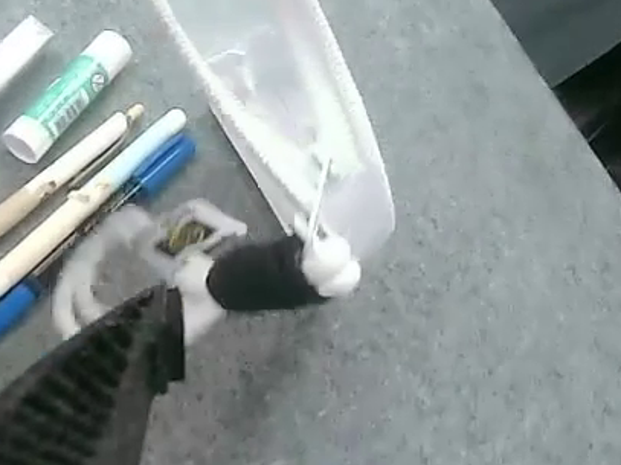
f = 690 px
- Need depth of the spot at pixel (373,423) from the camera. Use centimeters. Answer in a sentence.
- The spot at pixel (373,423) sits 35.8 cm from the camera.
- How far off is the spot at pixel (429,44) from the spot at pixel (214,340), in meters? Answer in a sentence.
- The actual distance between the spot at pixel (214,340) and the spot at pixel (429,44) is close to 0.262 m.
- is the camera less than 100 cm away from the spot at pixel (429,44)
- yes
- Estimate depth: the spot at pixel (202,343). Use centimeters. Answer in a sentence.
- Seen from the camera, the spot at pixel (202,343) lies at a depth of 32.6 cm.
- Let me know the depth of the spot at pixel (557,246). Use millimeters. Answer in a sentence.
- In this image, the depth of the spot at pixel (557,246) is roughly 468 mm.
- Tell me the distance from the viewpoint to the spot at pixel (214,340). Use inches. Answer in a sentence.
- Seen from the camera, the spot at pixel (214,340) lies at a depth of 13.0 in.
